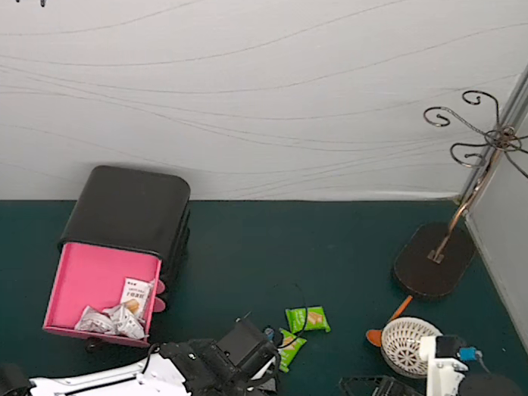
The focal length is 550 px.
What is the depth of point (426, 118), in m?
0.907
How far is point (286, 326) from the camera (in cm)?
103.7
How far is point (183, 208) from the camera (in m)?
1.019
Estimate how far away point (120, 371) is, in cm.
57.3
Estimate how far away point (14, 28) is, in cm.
96.4
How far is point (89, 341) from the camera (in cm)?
90.1
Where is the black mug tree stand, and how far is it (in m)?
(435, 261), 1.123 m
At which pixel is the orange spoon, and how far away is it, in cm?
(374, 337), 100.6 cm
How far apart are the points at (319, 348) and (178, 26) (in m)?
0.625
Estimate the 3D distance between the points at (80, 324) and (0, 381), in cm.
41.7
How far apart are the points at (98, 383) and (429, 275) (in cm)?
81.2
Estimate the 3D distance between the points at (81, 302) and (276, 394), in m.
0.364
